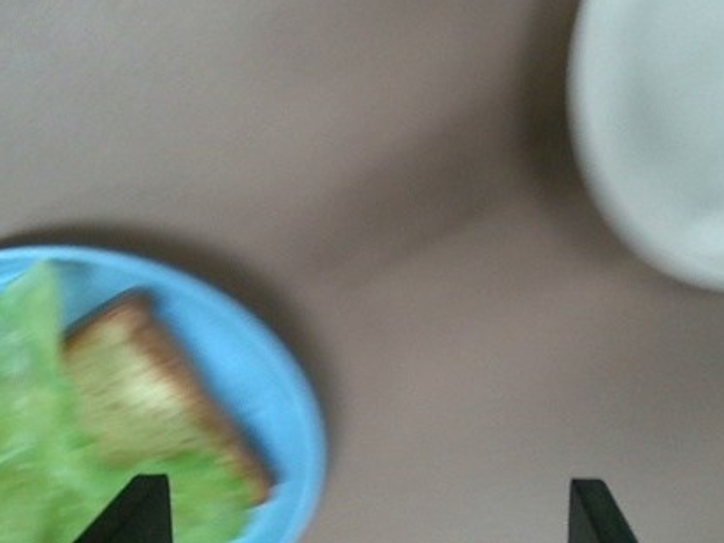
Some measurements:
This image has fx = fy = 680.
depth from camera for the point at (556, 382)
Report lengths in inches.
13 inches
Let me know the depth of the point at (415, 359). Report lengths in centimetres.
32 centimetres
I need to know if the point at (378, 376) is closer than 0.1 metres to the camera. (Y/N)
N
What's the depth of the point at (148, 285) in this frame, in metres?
0.28 metres
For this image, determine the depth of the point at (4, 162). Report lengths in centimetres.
27 centimetres
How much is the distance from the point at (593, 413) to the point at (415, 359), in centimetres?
10 centimetres
